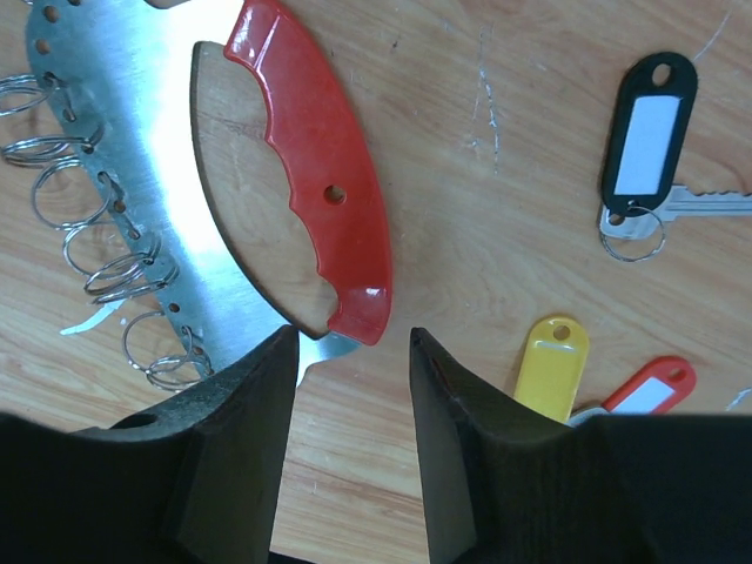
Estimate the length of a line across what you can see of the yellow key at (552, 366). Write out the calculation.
Real size ≈ 2.2 cm
Endpoints: (524, 358), (581, 374)
Size in pixels = √((581 - 524)² + (374 - 358)²) = 59 px
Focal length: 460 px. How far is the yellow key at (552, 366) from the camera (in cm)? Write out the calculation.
Depth = focal length × real size / size in pixels = 460 × 2.2 / 59 = 17.2 cm
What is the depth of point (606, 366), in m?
0.182
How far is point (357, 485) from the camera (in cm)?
21.4
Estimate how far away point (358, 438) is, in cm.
20.1
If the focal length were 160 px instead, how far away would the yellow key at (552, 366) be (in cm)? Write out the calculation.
Depth = focal length × real size / size in pixels = 160 × 2.2 / 59 = 6.0 cm
